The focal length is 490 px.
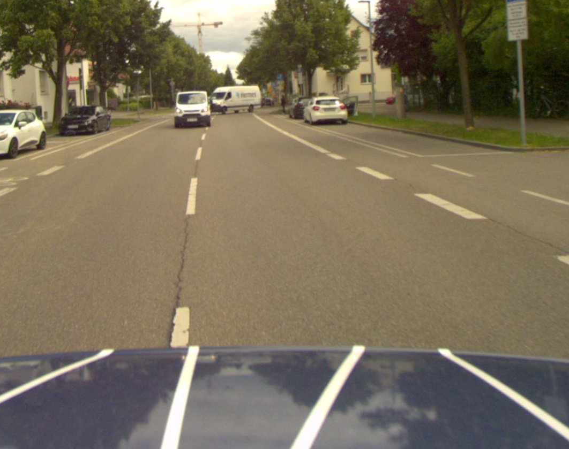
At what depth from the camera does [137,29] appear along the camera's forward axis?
116 ft

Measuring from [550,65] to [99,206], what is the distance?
1903 centimetres

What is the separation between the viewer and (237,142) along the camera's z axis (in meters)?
17.3

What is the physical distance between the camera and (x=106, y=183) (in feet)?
31.4

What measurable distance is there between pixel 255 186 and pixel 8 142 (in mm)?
8320

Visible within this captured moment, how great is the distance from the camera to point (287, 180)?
977 cm

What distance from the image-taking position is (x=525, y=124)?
60.3ft

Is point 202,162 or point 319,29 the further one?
point 319,29

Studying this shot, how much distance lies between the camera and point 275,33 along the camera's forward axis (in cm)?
3867

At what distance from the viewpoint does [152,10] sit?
112 ft

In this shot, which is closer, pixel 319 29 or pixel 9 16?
pixel 9 16

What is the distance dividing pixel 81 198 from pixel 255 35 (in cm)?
5591

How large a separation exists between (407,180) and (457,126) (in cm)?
1059

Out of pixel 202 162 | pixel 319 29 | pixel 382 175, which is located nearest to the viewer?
pixel 382 175

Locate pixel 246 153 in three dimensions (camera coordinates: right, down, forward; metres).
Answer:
(-1.16, -1.99, 13.92)

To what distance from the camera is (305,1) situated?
3851cm

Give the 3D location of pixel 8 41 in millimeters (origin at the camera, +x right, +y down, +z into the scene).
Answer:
(-13496, -8592, 20655)

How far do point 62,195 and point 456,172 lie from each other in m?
7.65

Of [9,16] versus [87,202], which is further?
[9,16]

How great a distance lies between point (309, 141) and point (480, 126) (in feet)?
22.0

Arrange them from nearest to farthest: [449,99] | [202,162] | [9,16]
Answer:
1. [202,162]
2. [9,16]
3. [449,99]

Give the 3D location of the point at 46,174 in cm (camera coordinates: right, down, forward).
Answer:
(-575, -109, 1102)

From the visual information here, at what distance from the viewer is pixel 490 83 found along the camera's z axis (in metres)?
22.2
